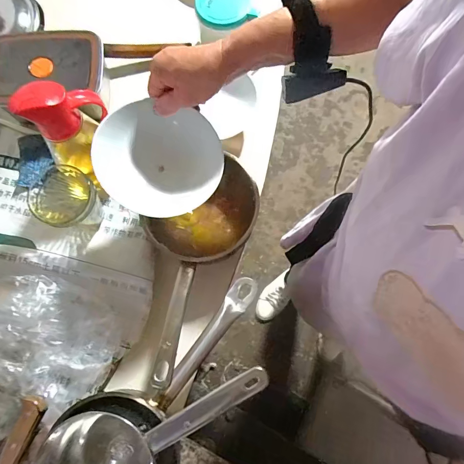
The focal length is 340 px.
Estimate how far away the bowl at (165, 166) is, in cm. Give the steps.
Opposite edges: (90, 158), (224, 158)
Physical size ≈ 16.3 cm
Apparent size = 224 − 90 = 134 px
Distance from the camera = focal length × physical size ÷ apparent size = 340 × 16.3 ÷ 134 = 41.4 cm
